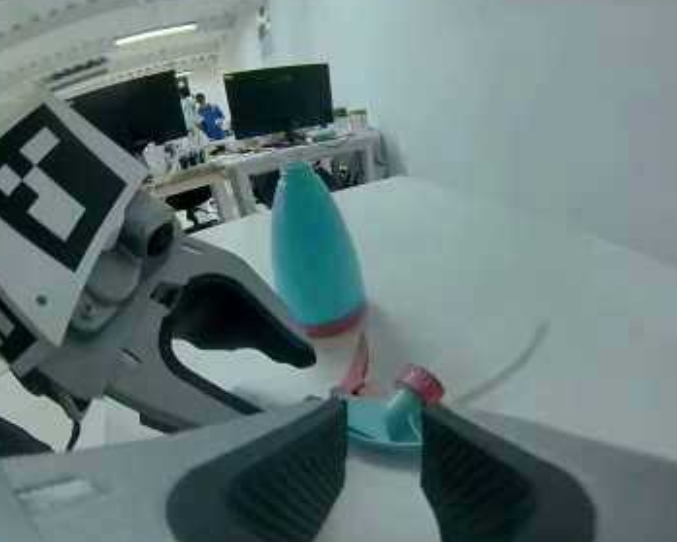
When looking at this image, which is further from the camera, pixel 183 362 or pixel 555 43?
pixel 555 43

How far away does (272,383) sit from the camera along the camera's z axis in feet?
0.759

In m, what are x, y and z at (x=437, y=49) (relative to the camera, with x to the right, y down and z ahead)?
(0.438, -1.047, 1.122)

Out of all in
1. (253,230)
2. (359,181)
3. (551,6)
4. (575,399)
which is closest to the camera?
(575,399)

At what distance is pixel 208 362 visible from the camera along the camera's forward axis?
263 millimetres

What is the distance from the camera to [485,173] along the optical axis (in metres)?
1.183

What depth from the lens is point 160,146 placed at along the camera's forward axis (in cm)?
132.5

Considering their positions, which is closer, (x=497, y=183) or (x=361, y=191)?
(x=361, y=191)

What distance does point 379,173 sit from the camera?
1845 millimetres

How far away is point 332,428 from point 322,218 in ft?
0.503

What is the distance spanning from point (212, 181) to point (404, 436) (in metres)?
1.476

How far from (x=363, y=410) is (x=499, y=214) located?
0.410m

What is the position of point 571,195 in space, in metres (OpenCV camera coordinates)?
(0.851, -0.276, 0.859)

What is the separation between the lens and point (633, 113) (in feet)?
1.819

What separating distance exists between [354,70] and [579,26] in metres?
1.453

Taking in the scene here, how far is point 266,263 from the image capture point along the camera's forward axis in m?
0.406

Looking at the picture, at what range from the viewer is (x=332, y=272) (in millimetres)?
229

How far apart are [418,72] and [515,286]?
4.810ft

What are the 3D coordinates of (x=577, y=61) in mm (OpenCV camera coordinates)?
(763, -694, 638)

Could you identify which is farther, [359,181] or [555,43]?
[359,181]

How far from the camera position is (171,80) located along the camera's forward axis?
1270mm

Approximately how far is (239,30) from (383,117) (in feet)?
12.774

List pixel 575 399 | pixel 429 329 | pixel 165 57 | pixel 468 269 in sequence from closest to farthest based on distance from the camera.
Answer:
pixel 575 399
pixel 429 329
pixel 468 269
pixel 165 57
